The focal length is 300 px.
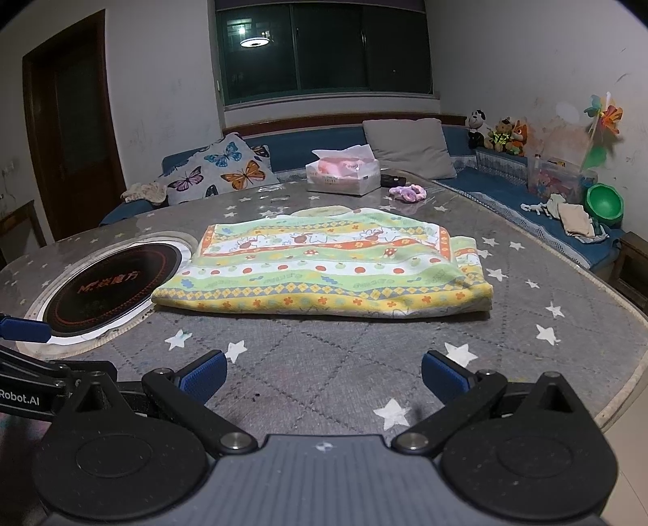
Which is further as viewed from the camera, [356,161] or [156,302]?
[356,161]

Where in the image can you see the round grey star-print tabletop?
(332, 364)

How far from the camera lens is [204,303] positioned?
0.254 m

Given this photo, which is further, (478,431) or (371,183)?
(371,183)

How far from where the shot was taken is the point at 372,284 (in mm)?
250

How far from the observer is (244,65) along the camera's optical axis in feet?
6.766

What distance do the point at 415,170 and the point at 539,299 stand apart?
1.782 meters

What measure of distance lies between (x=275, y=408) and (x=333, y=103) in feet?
8.455

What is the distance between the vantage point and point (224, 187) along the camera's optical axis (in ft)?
4.889

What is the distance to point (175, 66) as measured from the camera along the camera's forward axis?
4.747ft

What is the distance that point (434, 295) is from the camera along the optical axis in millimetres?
222

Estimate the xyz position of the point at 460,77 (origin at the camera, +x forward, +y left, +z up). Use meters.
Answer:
(2.018, -1.213, 1.791)

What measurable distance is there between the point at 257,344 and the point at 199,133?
1.999 metres

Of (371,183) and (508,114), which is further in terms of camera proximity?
(508,114)

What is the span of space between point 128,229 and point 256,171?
3.815ft

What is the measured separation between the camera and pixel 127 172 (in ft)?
5.612

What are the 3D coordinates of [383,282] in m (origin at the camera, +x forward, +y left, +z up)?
(0.250, -0.050, -0.002)

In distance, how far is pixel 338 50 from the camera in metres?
2.167
